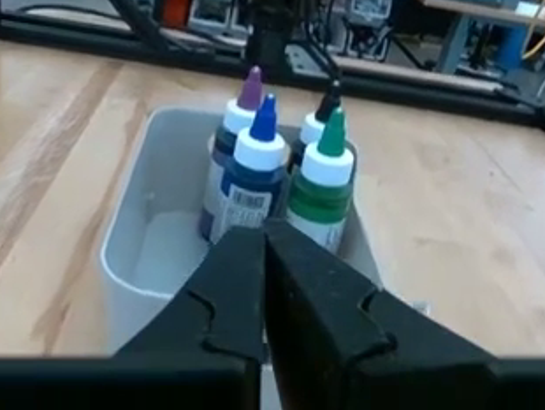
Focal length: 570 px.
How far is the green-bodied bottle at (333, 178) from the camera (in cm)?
31.1
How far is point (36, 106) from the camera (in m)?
0.55
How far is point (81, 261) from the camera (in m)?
0.35
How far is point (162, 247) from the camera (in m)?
0.38
